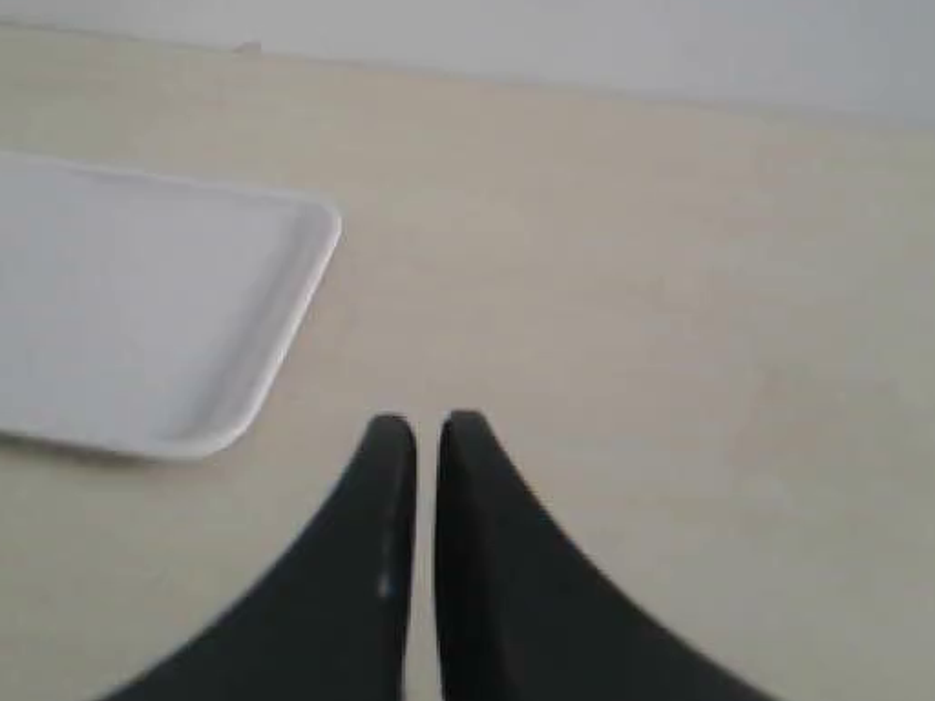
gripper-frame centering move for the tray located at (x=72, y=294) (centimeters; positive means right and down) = -17.2, 10.8
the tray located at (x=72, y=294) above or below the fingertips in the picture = above
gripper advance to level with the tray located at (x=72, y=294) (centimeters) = 30.3
